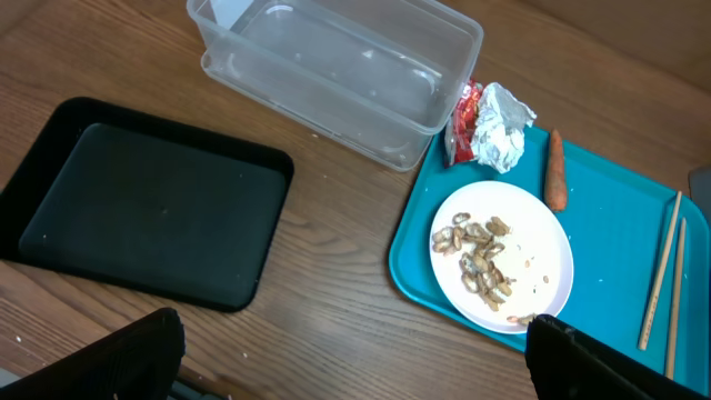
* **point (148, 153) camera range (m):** 0.426
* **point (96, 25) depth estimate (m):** 0.476
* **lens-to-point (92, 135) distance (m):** 0.423
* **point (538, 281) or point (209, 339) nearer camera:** point (209, 339)
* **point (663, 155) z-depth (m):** 0.563
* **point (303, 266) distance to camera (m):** 0.413
